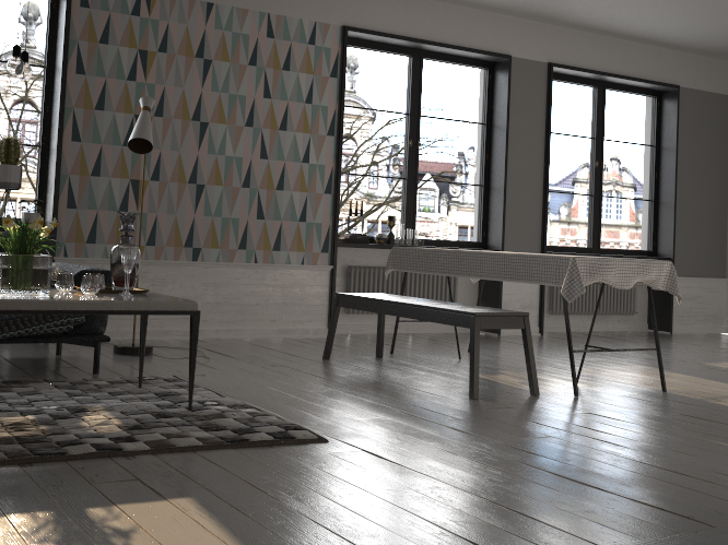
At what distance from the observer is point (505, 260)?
5960 millimetres

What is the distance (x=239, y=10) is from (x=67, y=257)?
2.36m

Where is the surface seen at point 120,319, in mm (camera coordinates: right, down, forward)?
(-1799, 344, 7197)

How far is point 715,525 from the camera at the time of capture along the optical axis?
3.03m

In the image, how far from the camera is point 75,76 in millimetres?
6915

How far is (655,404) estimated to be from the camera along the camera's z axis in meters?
5.38

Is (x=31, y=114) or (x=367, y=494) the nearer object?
(x=367, y=494)

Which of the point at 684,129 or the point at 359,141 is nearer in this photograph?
the point at 684,129

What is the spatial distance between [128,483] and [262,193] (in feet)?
15.6

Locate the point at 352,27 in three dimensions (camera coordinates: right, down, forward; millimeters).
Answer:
(-97, -2074, 8057)

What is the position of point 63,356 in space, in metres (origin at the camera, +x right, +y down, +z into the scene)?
(-1.88, 0.52, 6.11)

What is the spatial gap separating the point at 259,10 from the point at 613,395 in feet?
13.6

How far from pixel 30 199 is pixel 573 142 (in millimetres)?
28023

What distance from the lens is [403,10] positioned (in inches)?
329

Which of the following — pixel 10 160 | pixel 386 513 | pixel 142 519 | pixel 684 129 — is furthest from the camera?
pixel 684 129

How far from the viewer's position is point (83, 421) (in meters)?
4.04

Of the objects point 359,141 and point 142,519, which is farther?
point 359,141

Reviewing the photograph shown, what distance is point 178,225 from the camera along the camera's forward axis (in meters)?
7.39

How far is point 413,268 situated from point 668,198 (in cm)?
455

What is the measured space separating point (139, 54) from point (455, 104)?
133 feet

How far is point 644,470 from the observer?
12.3ft

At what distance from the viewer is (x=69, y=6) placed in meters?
6.82

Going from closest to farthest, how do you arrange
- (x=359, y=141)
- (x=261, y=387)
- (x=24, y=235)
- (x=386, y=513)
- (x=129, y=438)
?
(x=386, y=513), (x=129, y=438), (x=24, y=235), (x=261, y=387), (x=359, y=141)
